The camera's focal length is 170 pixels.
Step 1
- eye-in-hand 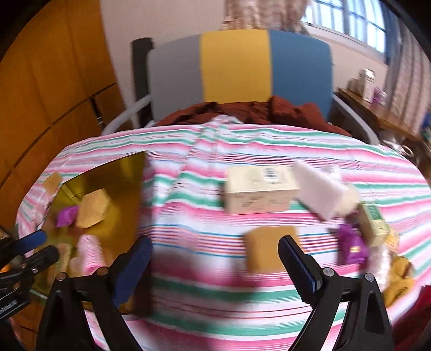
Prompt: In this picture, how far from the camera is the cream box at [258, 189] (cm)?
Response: The z-distance from the camera to the cream box at [258, 189] is 20.4 cm.

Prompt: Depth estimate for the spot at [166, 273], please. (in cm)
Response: Seen from the camera, the spot at [166, 273] lies at a depth of 18.2 cm.

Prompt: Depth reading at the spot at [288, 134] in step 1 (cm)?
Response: Seen from the camera, the spot at [288, 134] in step 1 lies at a depth of 36.7 cm.

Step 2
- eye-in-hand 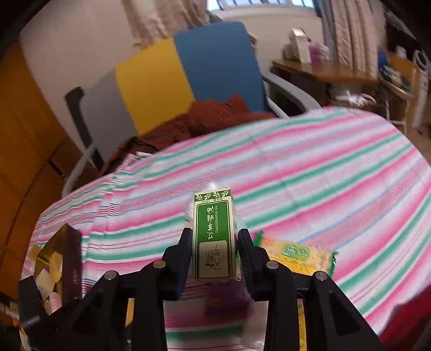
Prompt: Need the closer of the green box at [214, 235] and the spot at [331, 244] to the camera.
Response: Between the spot at [331, 244] and the green box at [214, 235], the nearer to the camera turns out to be the green box at [214, 235].

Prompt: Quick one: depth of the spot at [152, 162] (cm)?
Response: From the viewpoint of this photo, the spot at [152, 162] is 37.7 cm away.

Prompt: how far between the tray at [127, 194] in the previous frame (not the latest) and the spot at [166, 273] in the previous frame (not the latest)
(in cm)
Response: The estimated distance from the spot at [166, 273] in the previous frame (not the latest) to the tray at [127, 194] in the previous frame (not the latest) is 18.0 cm.

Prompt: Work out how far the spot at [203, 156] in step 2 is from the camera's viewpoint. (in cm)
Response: The distance between the lens and the spot at [203, 156] in step 2 is 33.9 cm.

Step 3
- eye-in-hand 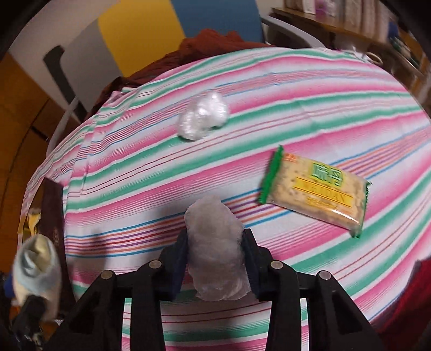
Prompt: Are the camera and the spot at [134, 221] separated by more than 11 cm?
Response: yes

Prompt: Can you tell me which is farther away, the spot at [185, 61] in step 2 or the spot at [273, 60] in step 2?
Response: For the spot at [185, 61] in step 2 versus the spot at [273, 60] in step 2, the deeper object is the spot at [273, 60] in step 2.

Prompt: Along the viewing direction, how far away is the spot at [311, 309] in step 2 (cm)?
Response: Looking through the camera, the spot at [311, 309] in step 2 is about 4.9 cm away.

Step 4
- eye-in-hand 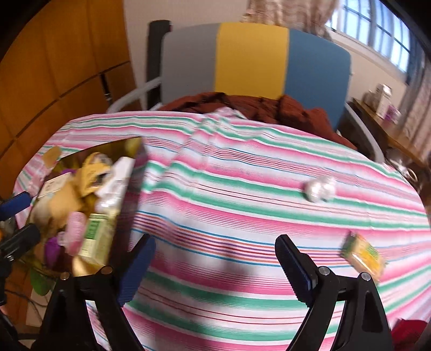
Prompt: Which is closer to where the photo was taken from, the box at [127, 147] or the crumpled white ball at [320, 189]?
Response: In this photo, of the box at [127, 147] and the crumpled white ball at [320, 189], the one closer to the camera is the crumpled white ball.

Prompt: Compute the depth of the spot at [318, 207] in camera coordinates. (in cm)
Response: Measured from the camera, the spot at [318, 207] is 23.8 cm away.

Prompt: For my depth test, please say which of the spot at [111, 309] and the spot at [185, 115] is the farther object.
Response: In terms of distance to the camera, between the spot at [111, 309] and the spot at [185, 115] the larger belongs to the spot at [185, 115].

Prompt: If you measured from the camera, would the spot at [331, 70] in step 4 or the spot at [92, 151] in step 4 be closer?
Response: Looking at the spot at [331, 70] in step 4 and the spot at [92, 151] in step 4, the camera sits closer to the spot at [92, 151] in step 4.

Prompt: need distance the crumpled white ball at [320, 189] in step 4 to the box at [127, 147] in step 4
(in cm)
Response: Measured point to point, the crumpled white ball at [320, 189] in step 4 and the box at [127, 147] in step 4 are 36.5 cm apart.

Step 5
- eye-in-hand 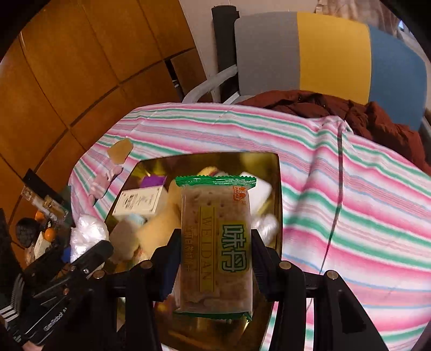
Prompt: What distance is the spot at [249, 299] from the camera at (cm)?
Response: The spot at [249, 299] is at a depth of 8.8 cm.

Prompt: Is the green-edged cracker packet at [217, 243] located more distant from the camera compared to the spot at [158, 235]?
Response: no

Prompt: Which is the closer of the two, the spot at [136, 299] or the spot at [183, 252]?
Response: Out of the spot at [136, 299] and the spot at [183, 252], closest to the camera is the spot at [136, 299].

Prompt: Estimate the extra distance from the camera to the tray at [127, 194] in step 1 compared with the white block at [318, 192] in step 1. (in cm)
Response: From the viewpoint, the tray at [127, 194] in step 1 is farther than the white block at [318, 192] in step 1 by approximately 8.5 cm.

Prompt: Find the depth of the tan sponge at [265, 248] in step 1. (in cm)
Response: The depth of the tan sponge at [265, 248] in step 1 is 16.7 cm.

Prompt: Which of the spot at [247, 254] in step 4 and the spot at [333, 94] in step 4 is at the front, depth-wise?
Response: Between the spot at [247, 254] in step 4 and the spot at [333, 94] in step 4, the one more in the foreground is the spot at [247, 254] in step 4.

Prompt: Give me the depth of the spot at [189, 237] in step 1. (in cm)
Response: The estimated depth of the spot at [189, 237] in step 1 from the camera is 21.4 cm.

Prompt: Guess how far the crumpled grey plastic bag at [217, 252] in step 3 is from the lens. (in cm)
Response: The crumpled grey plastic bag at [217, 252] in step 3 lies at roughly 9.4 cm from the camera.

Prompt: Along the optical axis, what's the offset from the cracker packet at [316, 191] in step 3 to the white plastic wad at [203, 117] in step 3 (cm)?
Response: The white plastic wad at [203, 117] in step 3 sits deeper in the scene than the cracker packet at [316, 191] in step 3, by 5.7 cm.

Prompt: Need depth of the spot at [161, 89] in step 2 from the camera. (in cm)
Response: In camera coordinates, the spot at [161, 89] in step 2 has a depth of 69.8 cm.

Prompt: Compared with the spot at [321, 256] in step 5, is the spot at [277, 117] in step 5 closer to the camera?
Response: no

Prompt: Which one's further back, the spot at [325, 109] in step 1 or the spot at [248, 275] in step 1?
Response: Out of the spot at [325, 109] in step 1 and the spot at [248, 275] in step 1, the one further from the camera is the spot at [325, 109] in step 1.

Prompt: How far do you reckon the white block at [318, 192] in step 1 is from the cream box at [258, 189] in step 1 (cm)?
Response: The estimated distance from the cream box at [258, 189] in step 1 to the white block at [318, 192] in step 1 is 9.3 cm.

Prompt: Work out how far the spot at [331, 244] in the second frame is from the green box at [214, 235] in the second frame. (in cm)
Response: The estimated distance from the green box at [214, 235] in the second frame to the spot at [331, 244] in the second frame is 16.1 cm.

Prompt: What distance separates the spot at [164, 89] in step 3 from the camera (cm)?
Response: The spot at [164, 89] in step 3 lies at roughly 25.8 cm from the camera.

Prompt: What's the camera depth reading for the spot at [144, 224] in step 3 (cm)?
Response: The camera sees the spot at [144, 224] in step 3 at a depth of 17.1 cm.

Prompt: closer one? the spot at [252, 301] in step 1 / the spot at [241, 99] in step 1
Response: Between the spot at [252, 301] in step 1 and the spot at [241, 99] in step 1, the one that comes first in depth is the spot at [252, 301] in step 1.

